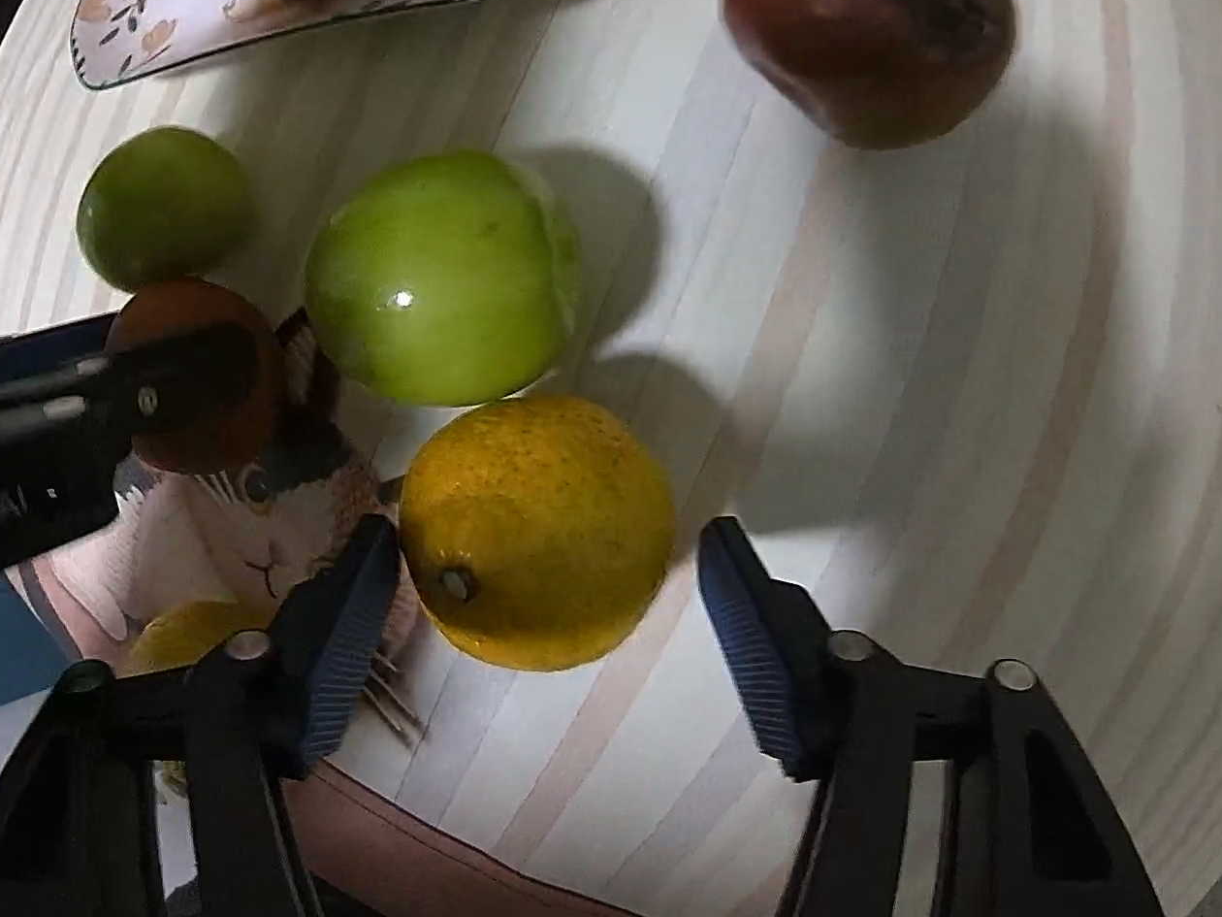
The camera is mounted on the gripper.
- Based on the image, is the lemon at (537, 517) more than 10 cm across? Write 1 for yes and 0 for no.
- 0
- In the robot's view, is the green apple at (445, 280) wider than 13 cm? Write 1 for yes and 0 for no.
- 0
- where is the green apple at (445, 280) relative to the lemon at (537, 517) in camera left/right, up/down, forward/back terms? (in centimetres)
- left by 1.6 cm; up by 4.0 cm; forward by 0.6 cm
